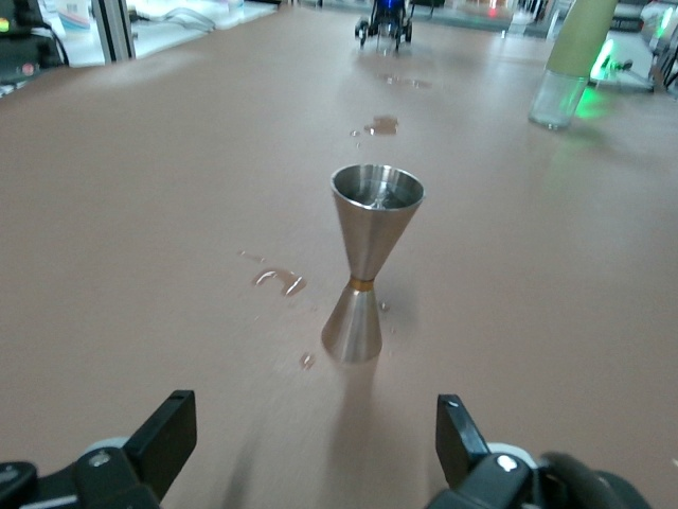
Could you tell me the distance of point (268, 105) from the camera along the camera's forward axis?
0.646 meters

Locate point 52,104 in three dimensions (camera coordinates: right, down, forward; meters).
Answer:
(-0.399, -0.212, 0.559)

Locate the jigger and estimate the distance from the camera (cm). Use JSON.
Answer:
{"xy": [371, 266], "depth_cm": 22.8}

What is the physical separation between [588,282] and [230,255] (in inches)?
12.22

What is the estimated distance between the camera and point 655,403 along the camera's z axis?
0.262 m

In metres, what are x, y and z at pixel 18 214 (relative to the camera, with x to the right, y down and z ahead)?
(-0.282, -0.039, 0.354)

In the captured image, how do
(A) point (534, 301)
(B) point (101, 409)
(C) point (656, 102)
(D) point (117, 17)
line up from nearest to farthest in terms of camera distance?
(B) point (101, 409)
(A) point (534, 301)
(D) point (117, 17)
(C) point (656, 102)

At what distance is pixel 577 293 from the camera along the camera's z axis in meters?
0.346

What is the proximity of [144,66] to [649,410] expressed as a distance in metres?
0.873

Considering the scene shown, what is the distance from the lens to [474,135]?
633mm

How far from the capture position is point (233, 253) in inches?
13.45

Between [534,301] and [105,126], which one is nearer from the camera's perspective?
[534,301]

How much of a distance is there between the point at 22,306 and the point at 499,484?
308 millimetres

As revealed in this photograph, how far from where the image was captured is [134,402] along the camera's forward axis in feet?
0.745

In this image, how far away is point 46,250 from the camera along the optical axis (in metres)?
0.320

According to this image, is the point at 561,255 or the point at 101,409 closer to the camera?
the point at 101,409

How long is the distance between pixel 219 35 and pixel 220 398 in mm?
1078

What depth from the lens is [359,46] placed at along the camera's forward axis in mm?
1121
